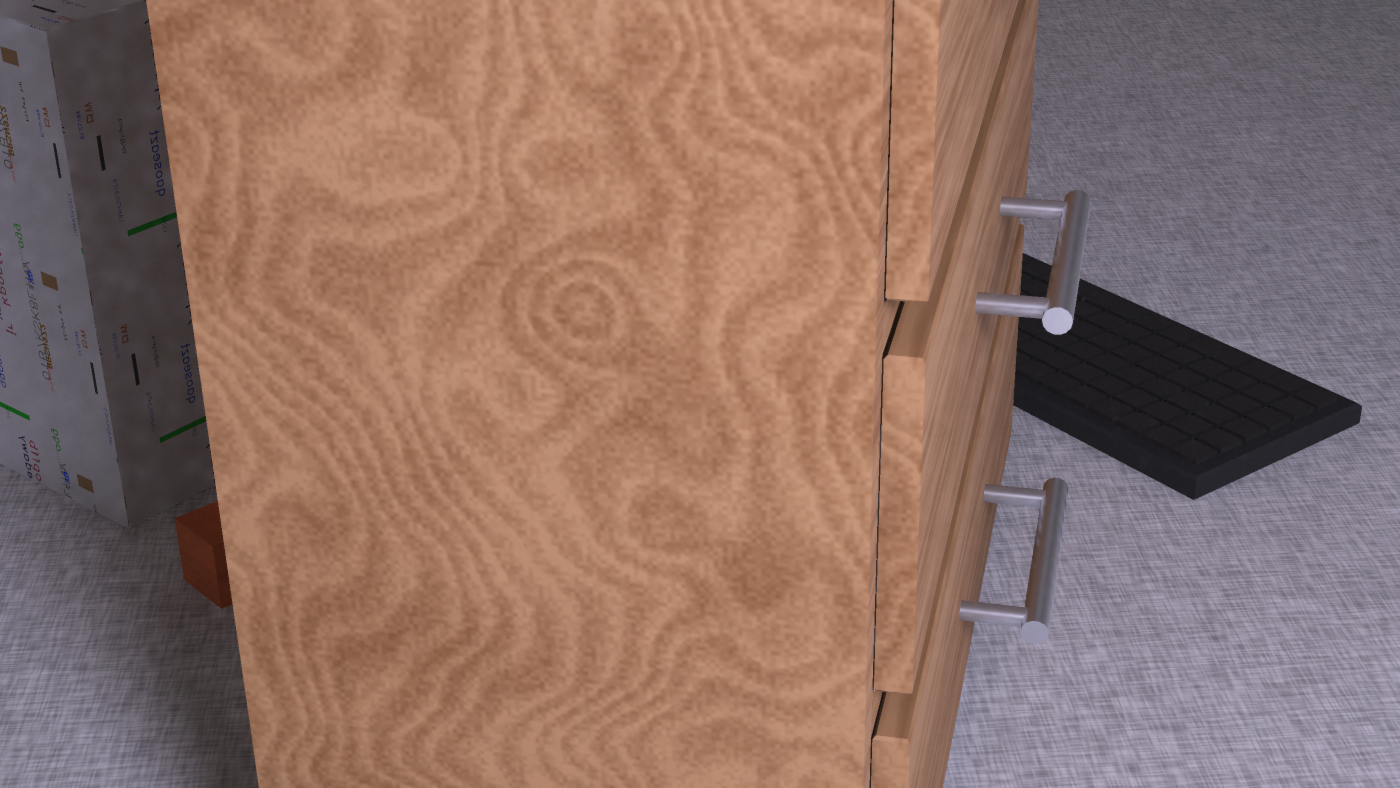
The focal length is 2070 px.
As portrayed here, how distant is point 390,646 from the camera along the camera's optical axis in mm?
653

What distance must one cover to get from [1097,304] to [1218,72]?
1.592 ft

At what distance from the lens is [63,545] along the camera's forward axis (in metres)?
1.016

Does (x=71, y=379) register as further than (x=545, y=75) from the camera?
Yes

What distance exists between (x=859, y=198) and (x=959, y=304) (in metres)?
0.146

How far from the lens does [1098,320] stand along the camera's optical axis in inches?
46.61

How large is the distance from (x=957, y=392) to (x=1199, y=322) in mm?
550

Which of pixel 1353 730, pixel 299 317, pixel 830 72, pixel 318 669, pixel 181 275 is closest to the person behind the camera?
pixel 830 72

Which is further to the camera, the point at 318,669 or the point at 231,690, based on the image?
the point at 231,690

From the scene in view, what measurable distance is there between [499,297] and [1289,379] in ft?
2.131

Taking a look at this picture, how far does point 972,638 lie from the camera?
3.064 ft

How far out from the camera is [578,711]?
2.128 feet

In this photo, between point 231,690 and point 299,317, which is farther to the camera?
point 231,690

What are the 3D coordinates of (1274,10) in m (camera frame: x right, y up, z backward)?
(0.486, 0.324, -1.748)

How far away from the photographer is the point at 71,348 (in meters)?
0.997

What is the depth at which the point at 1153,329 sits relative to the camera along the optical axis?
46.16 inches

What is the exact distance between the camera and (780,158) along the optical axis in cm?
54.8

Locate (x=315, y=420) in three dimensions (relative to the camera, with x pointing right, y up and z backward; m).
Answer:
(-0.115, -0.008, -0.620)

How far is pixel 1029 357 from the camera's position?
3.753ft

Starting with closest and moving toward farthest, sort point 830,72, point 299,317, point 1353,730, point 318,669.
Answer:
point 830,72 → point 299,317 → point 318,669 → point 1353,730

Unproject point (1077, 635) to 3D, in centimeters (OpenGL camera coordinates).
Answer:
(17.1, -10.9, -93.5)

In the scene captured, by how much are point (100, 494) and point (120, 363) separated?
0.079m
